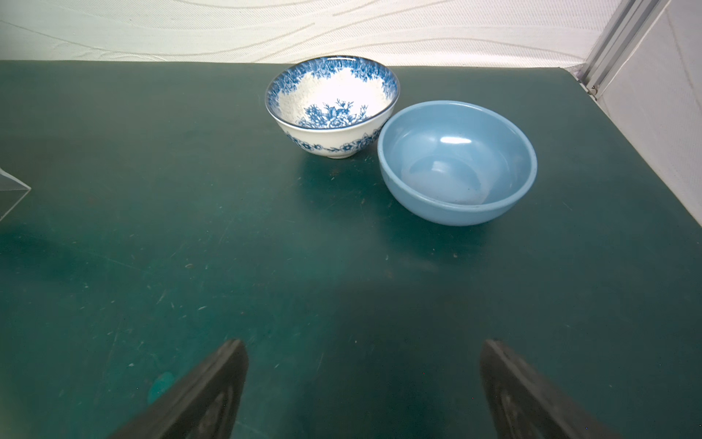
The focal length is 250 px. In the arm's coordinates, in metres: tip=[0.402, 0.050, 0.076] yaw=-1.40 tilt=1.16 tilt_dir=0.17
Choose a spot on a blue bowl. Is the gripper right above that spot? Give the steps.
Blue bowl: at (457, 156)
Spot straight below the gripper: (359, 383)
Error right in the picture ≈ 0.094 m
Error up in the picture ≈ 0.175 m
Picture right, in the arm's axes = (cos(yaw), sin(yaw)) = (cos(-1.40), sin(-1.40)) = (0.170, -0.985)
Picture up, in the arm's axes = (-sin(yaw), cos(yaw)) = (0.985, 0.170)
Move = error right × picture right + error up × picture up = 0.094 × (0.170, -0.985) + 0.175 × (0.985, 0.170) = (0.188, -0.063) m
New position = tip + move = (0.402, 0.050) + (0.188, -0.063) = (0.590, -0.013) m
Length of the move = √(0.188² + (-0.063)²) = 0.198 m
Lined up (within 0.02 m)? 0.198 ≥ 0.02, so no
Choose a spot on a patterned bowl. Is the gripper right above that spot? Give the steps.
Patterned bowl: at (332, 98)
Spot straight below the gripper: (359, 383)
Error right in the picture ≈ -0.031 m
Error up in the picture ≈ 0.244 m
Picture right, in the arm's axes = (cos(yaw), sin(yaw)) = (cos(-1.40), sin(-1.40)) = (0.170, -0.985)
Picture up, in the arm's axes = (-sin(yaw), cos(yaw)) = (0.985, 0.170)
Move = error right × picture right + error up × picture up = -0.031 × (0.170, -0.985) + 0.244 × (0.985, 0.170) = (0.235, 0.072) m
New position = tip + move = (0.402, 0.050) + (0.235, 0.072) = (0.637, 0.122) m
Length of the move = √(0.235² + 0.072²) = 0.246 m
Lined up (within 0.02 m)? 0.246 ≥ 0.02, so no
